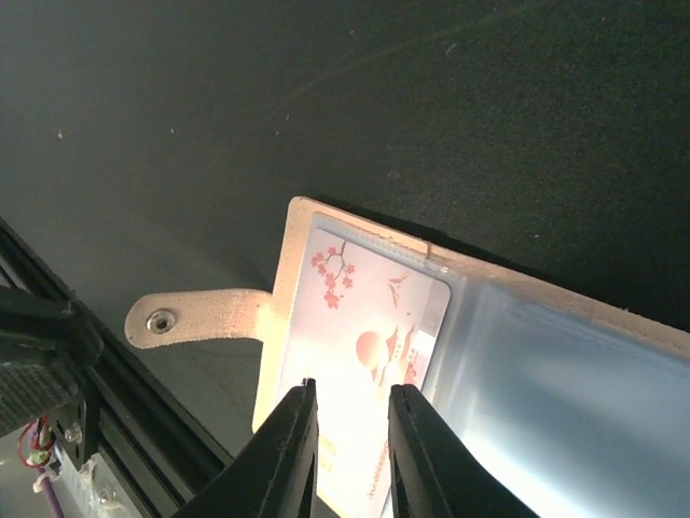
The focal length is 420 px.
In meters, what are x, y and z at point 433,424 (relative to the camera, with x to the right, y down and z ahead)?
(0.016, 0.027, 0.070)

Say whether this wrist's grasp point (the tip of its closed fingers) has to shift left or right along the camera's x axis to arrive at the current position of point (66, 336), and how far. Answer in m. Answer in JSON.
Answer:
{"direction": "left", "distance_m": 0.069}

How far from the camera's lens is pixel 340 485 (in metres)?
0.15

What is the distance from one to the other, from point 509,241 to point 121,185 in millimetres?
226

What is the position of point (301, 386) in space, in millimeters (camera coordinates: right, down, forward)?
(-8, 26, 87)

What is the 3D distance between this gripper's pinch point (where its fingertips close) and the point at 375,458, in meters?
0.05

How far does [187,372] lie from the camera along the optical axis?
21.8 cm

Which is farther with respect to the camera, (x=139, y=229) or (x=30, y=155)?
(x=30, y=155)

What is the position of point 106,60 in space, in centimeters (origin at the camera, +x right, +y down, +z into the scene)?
(-13.9, -11.8, 24.8)

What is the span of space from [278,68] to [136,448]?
243 mm

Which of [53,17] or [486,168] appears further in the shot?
[53,17]

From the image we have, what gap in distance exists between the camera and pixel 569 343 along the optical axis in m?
0.10

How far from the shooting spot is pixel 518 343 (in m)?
0.10

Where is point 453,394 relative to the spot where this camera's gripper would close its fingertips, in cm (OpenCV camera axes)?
(2.8, 0.3, 2.0)

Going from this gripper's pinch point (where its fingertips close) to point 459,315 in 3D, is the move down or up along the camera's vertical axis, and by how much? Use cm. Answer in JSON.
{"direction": "up", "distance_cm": 1.8}

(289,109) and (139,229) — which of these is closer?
(289,109)

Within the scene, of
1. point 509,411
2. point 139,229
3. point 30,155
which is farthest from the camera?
point 30,155

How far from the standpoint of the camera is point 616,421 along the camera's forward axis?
0.09 meters

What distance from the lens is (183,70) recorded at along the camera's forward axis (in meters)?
0.20

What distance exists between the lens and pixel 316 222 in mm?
146

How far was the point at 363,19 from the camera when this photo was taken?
0.13 metres

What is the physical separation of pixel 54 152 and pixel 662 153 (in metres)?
0.37

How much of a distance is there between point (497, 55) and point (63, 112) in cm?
31.0

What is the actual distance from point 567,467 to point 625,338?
34 mm

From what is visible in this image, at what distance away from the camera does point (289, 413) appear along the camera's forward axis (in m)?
0.08

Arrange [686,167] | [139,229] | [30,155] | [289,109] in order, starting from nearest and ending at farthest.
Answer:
[686,167] → [289,109] → [139,229] → [30,155]

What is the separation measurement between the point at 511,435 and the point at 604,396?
0.080 feet
